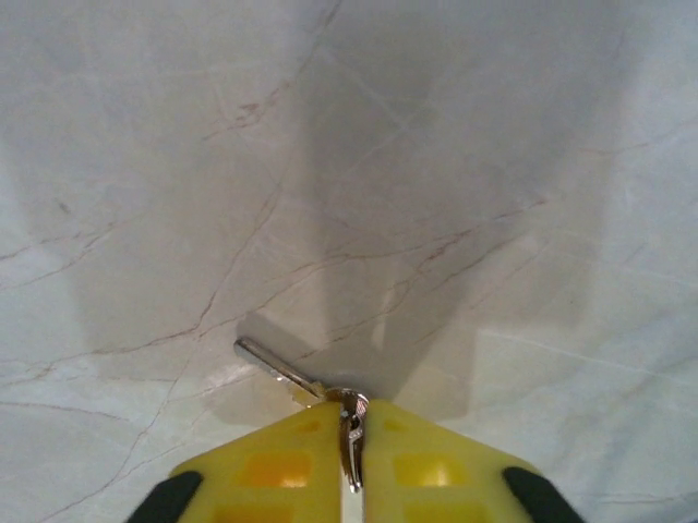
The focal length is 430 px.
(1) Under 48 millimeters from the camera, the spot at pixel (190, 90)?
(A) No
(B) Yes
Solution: (A) No
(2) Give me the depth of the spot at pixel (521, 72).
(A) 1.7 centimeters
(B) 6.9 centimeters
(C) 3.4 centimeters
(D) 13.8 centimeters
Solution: (B) 6.9 centimeters
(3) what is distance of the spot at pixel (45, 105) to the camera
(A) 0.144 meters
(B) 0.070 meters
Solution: (B) 0.070 meters
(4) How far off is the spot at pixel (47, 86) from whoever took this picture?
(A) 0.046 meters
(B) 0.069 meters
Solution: (B) 0.069 meters
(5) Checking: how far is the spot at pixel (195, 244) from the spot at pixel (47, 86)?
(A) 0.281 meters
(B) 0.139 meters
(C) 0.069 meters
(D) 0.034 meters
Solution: (D) 0.034 meters
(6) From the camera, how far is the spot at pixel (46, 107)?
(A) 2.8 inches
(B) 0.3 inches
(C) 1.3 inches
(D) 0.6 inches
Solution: (A) 2.8 inches
